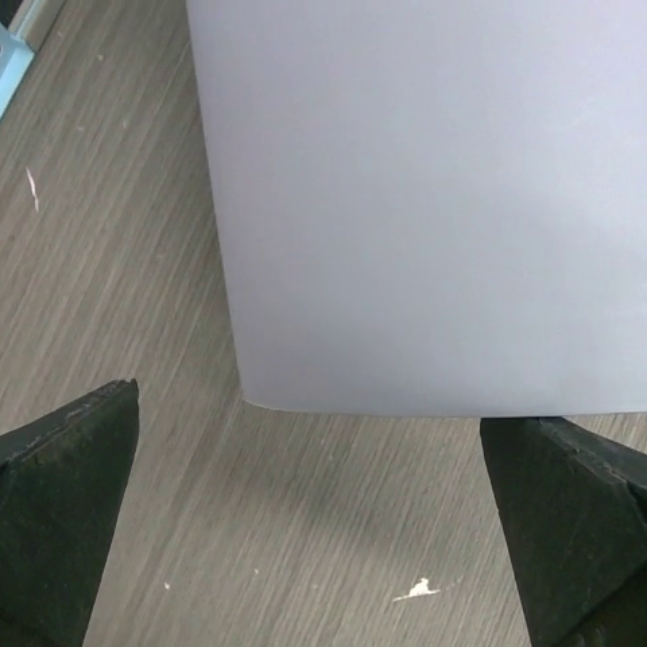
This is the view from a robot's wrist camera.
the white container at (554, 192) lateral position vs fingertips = 0.048 metres right
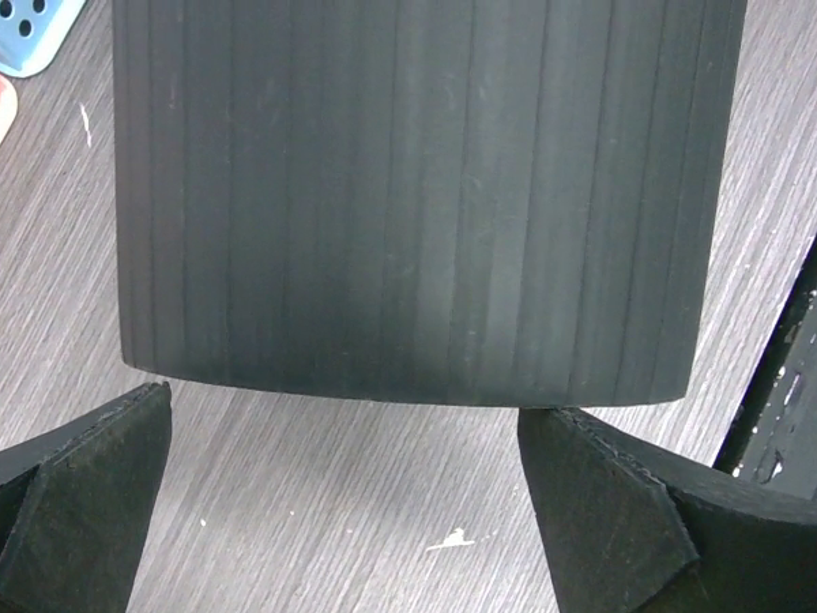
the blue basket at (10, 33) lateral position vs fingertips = 0.173 metres left
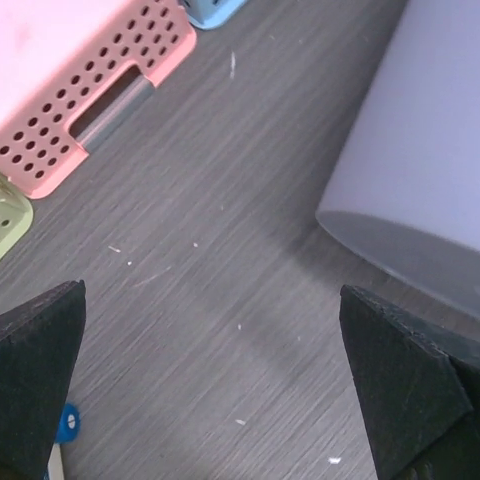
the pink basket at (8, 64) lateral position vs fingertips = 0.145 metres left
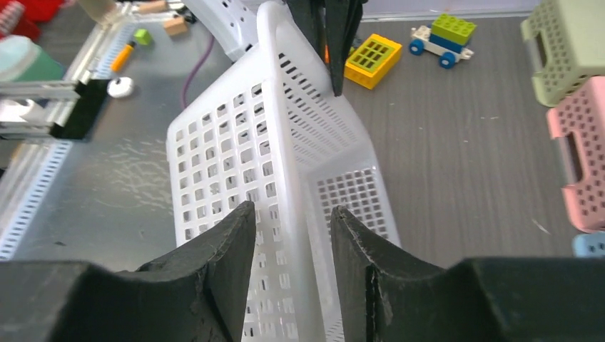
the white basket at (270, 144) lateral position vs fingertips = 0.011 metres left
